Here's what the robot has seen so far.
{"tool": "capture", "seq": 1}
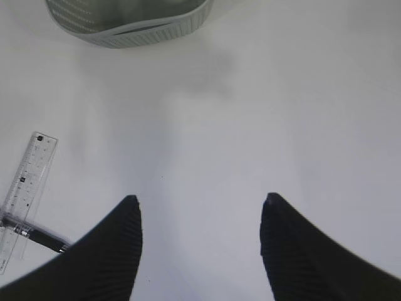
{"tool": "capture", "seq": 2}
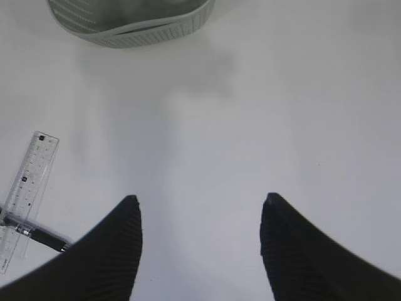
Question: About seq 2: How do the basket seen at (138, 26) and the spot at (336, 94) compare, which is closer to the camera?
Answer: basket seen at (138, 26)

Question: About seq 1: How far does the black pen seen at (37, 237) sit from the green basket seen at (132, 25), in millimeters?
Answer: 259

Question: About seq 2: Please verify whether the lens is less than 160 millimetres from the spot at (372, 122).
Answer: Nope

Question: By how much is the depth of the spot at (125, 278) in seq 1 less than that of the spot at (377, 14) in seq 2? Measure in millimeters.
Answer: 233

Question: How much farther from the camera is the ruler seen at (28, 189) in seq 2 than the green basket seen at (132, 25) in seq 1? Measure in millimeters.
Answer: 111

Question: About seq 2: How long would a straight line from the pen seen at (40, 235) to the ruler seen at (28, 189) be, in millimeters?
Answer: 54

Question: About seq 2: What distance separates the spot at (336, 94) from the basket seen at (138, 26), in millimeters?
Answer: 220

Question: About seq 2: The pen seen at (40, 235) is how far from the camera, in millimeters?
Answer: 350

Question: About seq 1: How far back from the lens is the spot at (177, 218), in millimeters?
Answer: 349

